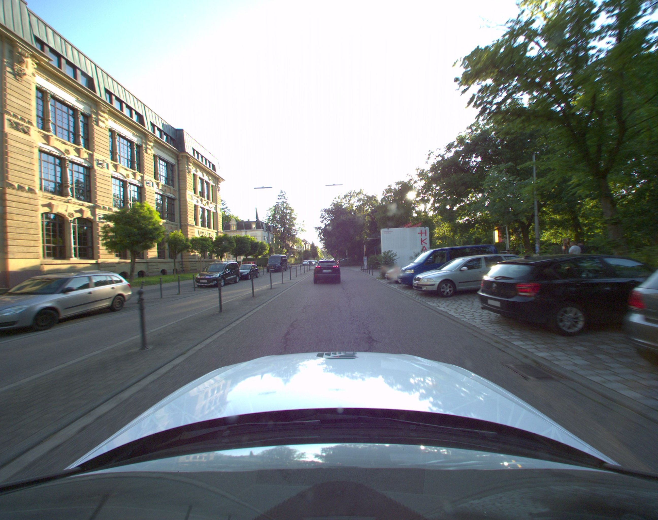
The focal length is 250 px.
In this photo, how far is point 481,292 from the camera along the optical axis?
5652mm

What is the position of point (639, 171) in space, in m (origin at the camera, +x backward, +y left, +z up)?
(-12.11, -15.02, 4.22)

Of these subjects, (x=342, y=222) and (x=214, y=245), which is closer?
(x=214, y=245)

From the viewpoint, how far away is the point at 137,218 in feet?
58.1

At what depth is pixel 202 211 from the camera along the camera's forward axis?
38887 millimetres

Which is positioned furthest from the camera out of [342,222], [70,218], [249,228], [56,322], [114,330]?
[249,228]

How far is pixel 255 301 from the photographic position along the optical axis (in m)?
9.05

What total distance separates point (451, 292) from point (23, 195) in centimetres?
2654

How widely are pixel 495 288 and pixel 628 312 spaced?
2.12 meters

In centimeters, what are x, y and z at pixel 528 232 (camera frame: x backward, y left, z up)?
(-2552, -2019, 266)

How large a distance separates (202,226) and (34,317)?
1391 inches

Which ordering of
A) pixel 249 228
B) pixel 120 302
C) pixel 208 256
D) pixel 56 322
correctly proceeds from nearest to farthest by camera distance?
pixel 56 322 → pixel 120 302 → pixel 208 256 → pixel 249 228

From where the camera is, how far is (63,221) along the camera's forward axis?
64.2 feet

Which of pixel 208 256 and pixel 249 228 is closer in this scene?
pixel 208 256

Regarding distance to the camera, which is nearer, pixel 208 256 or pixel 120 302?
pixel 120 302

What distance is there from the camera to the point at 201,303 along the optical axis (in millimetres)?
10154

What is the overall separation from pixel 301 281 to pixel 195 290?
6697mm

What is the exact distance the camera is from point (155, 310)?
29.7 feet

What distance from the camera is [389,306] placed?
7.88 meters

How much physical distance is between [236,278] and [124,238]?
309 inches

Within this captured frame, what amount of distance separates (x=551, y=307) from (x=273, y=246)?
66047mm

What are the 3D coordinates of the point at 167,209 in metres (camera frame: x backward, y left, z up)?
(-34.05, 22.94, 6.76)

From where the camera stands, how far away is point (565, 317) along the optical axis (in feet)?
14.8
